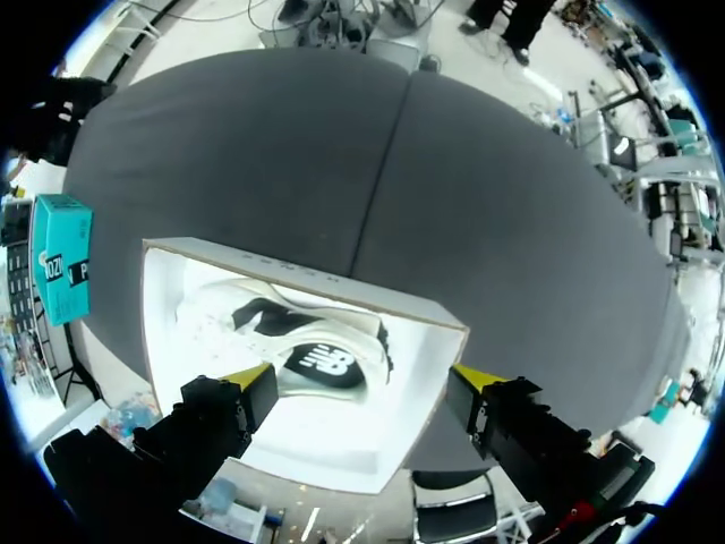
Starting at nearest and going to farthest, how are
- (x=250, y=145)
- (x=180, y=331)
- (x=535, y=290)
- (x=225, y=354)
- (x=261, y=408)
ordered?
(x=261, y=408), (x=225, y=354), (x=180, y=331), (x=250, y=145), (x=535, y=290)

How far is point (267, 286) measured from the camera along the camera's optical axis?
11.25 inches

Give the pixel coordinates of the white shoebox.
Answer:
(297, 275)

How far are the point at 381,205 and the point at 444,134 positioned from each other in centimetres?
14.1

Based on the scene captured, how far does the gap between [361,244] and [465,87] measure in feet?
0.993

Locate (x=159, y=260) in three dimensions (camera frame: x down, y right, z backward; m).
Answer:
(-0.023, -0.266, -0.226)

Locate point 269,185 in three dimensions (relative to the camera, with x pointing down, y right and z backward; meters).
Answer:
(-0.123, -0.125, -0.283)

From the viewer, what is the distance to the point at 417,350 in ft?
1.025

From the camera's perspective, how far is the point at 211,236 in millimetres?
291

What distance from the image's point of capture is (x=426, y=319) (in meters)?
0.206

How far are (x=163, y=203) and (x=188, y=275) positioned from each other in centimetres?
14.1

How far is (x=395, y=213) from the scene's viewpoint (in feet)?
0.950

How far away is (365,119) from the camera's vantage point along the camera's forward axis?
0.271 meters

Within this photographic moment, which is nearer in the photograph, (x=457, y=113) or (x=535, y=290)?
(x=457, y=113)

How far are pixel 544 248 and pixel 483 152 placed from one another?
176 millimetres

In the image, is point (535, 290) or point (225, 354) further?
point (535, 290)

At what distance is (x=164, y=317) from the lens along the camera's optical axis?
255 mm

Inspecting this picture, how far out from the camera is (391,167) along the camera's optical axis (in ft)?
0.922
